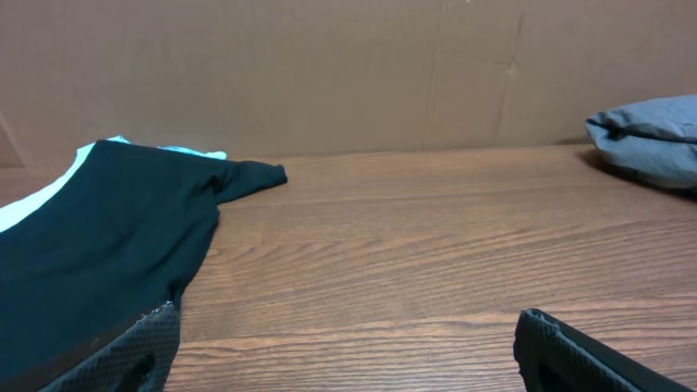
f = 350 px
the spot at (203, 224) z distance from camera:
40.0 centimetres
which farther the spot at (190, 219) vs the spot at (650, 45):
the spot at (650, 45)
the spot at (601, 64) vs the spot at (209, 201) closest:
the spot at (209, 201)
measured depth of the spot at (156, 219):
40.8 centimetres
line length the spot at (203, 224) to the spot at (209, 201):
5.0 centimetres
